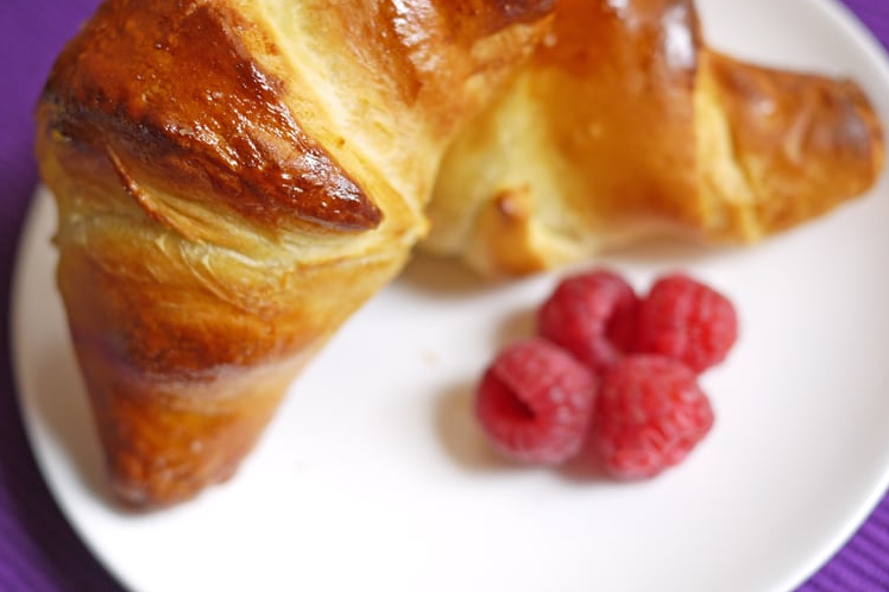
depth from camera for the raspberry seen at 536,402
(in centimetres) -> about 26.9 cm
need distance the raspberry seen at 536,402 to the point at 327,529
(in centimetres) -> about 4.0 cm
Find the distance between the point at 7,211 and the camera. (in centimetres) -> about 32.1 cm
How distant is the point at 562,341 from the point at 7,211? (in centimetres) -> about 10.9 cm
